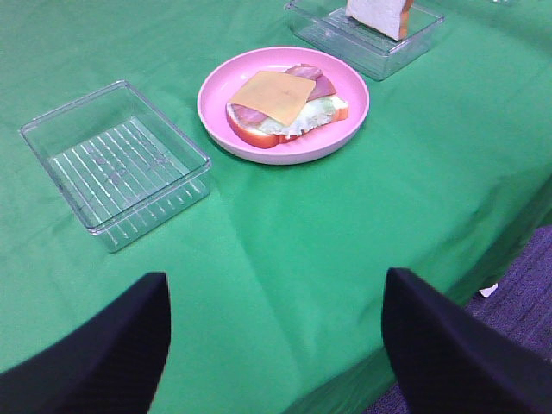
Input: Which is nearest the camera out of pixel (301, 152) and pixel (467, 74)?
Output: pixel (301, 152)
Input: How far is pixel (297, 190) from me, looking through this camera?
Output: 46.4 cm
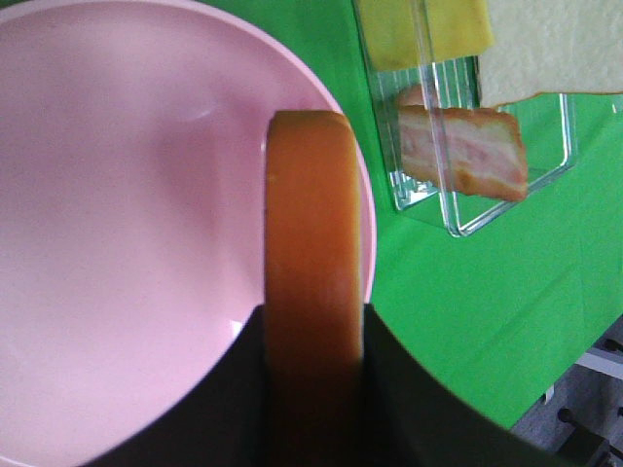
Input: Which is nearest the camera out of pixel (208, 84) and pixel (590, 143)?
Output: pixel (208, 84)
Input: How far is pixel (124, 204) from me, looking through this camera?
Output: 19.2 cm
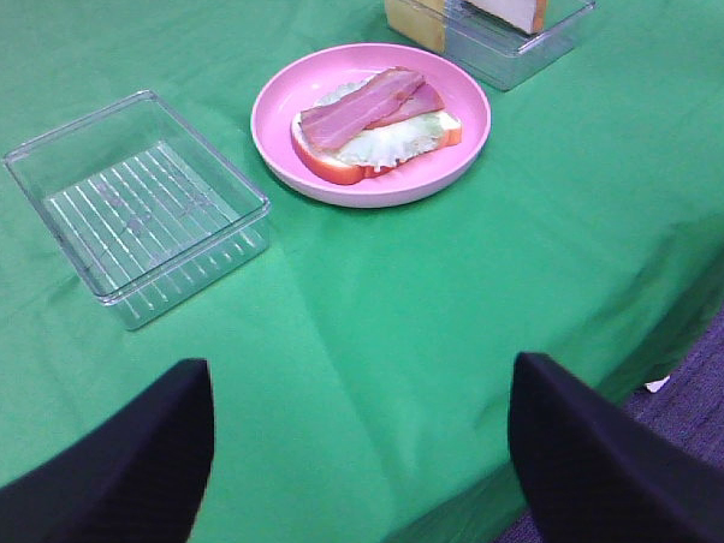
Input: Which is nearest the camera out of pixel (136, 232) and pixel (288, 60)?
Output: pixel (136, 232)
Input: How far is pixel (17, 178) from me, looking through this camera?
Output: 45.5 cm
